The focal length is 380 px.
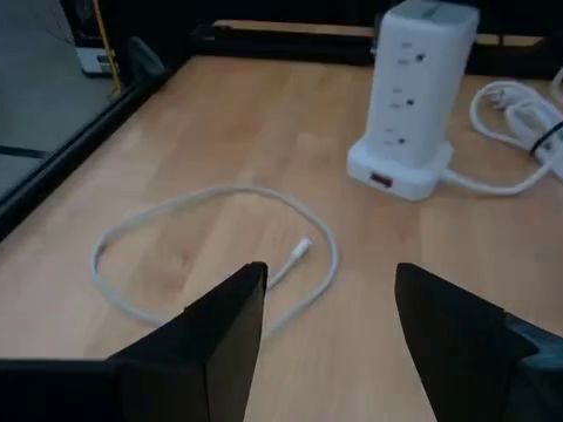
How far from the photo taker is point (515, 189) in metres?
0.342

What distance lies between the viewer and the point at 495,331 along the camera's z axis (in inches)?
2.54

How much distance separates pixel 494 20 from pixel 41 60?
118.64 inches

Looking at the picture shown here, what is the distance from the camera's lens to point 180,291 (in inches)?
10.99

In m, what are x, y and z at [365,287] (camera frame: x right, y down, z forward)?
(0.062, 0.056, 0.276)

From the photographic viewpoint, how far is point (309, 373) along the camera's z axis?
0.760 ft

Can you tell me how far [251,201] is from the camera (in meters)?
0.350

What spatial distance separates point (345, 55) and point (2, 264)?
19.53 inches

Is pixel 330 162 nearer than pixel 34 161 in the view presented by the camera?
Yes

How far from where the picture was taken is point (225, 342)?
0.221 ft

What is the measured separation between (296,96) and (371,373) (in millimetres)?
369

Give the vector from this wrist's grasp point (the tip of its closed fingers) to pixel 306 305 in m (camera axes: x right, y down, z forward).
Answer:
(0.005, 0.046, 0.158)

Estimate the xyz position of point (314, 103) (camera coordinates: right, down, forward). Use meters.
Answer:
(0.043, -0.137, 0.485)

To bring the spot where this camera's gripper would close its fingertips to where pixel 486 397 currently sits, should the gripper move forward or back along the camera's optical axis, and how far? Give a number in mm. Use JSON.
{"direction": "back", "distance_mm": 46}

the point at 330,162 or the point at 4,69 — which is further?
the point at 4,69

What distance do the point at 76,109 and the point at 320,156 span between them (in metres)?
2.219

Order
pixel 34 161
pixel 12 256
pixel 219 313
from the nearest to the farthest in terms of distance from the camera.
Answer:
pixel 219 313 < pixel 12 256 < pixel 34 161

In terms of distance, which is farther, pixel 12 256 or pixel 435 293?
pixel 12 256

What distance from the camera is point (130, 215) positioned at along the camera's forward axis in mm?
341

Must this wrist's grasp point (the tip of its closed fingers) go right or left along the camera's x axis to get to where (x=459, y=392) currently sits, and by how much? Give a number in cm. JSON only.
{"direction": "right", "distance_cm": 2.1}

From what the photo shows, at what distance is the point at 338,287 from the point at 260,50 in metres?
0.441

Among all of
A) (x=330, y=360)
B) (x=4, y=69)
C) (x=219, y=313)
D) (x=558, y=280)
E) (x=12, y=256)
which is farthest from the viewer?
(x=4, y=69)

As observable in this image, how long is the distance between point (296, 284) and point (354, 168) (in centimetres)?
13.8

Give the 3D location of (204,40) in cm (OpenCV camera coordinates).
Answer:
(-12.1, -26.9, 60.3)

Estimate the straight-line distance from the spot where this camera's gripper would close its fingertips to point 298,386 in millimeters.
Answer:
145

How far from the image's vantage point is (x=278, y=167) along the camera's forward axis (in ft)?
1.268

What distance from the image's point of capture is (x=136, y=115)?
1.556ft
